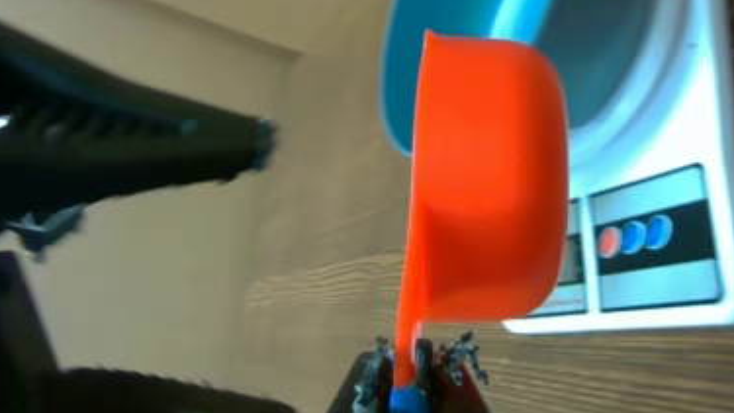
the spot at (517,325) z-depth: 34 centimeters.
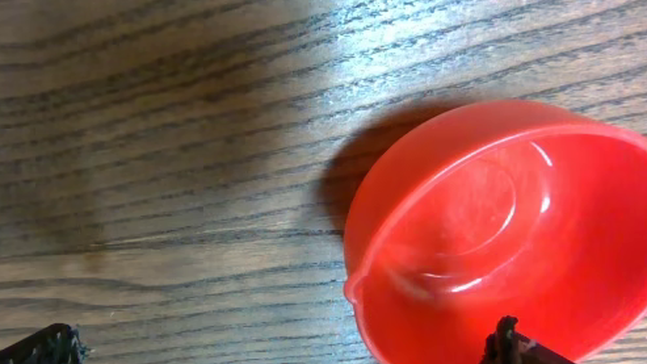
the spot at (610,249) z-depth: 9 centimeters.
